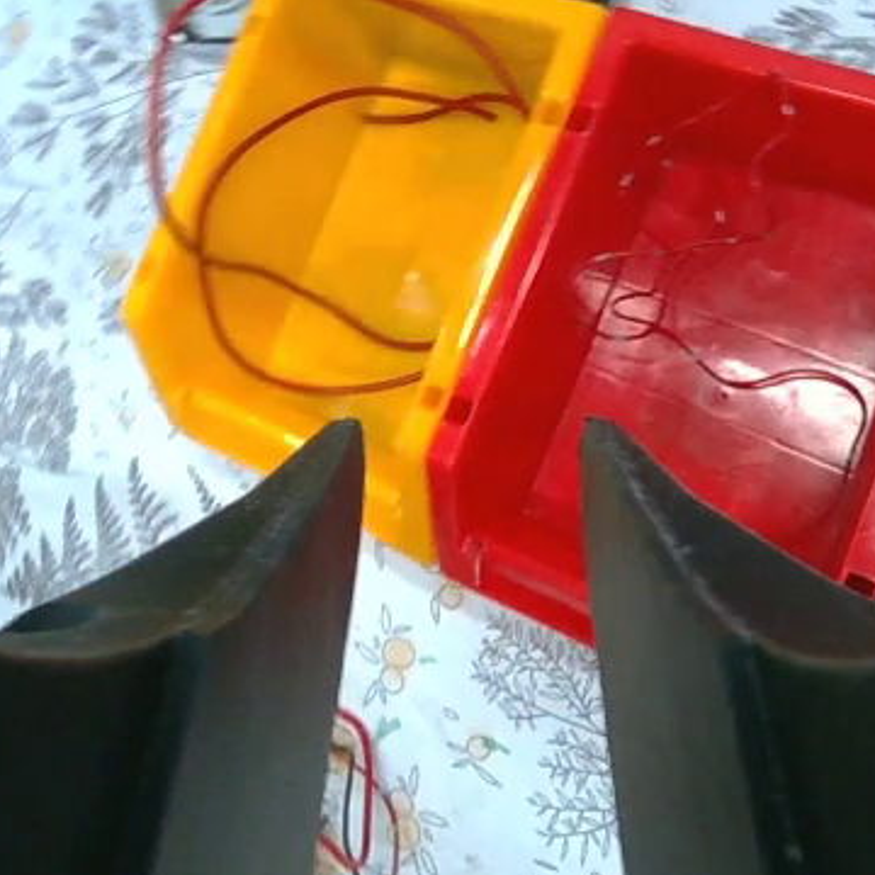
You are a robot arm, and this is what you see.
[request] Would the red plastic bin at (854, 222) sit on the left once the photo is rotated through 180 degrees?
[reply] Yes.
[request] When adding a border on one side to centre the red plastic bin at (854, 222), which side is left without a border, right or left?
[reply] Left.
